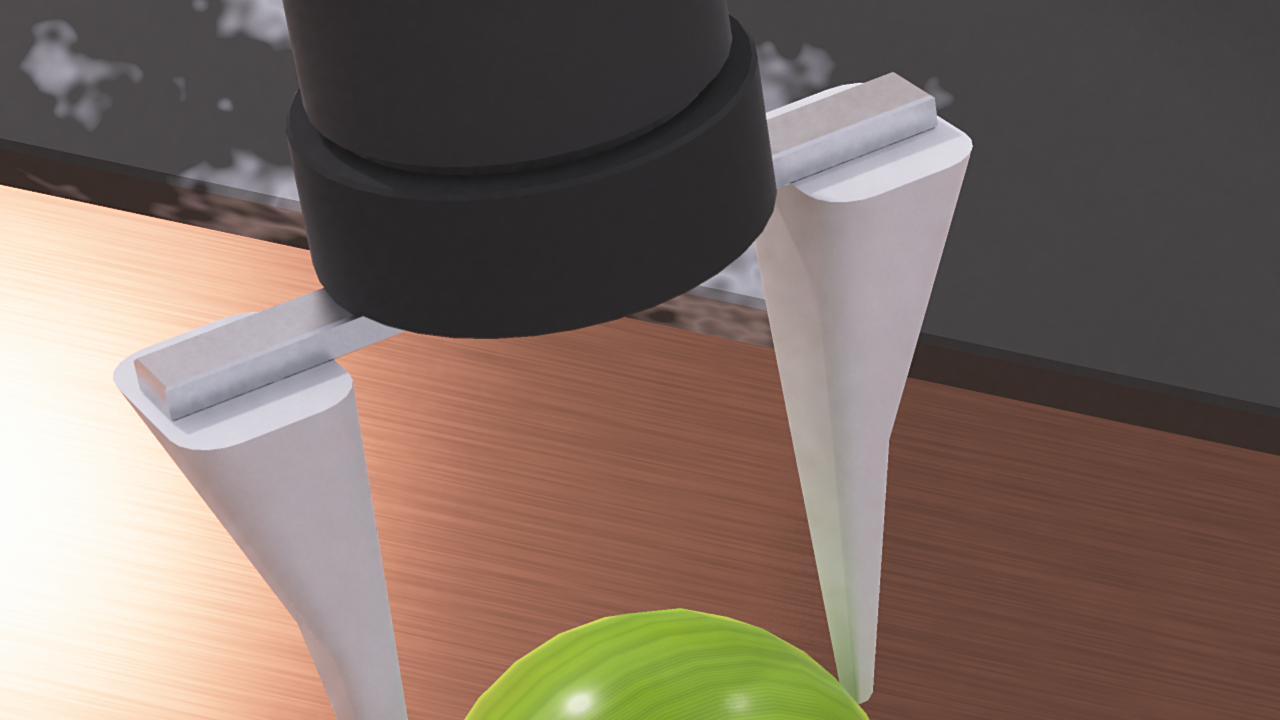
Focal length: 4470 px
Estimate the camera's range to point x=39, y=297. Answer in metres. It's about 1.76 m away.
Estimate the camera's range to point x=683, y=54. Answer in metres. It's about 0.66 m away.
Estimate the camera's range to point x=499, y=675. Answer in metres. It's about 1.70 m away.
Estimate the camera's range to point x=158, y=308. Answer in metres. It's about 1.75 m away.
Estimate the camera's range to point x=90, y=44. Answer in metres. It's about 1.13 m away.
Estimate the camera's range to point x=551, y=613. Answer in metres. It's about 1.71 m away.
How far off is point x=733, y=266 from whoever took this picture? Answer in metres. It's about 1.11 m away.
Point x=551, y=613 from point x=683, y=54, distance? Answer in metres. Roughly 1.06 m in a straight line.
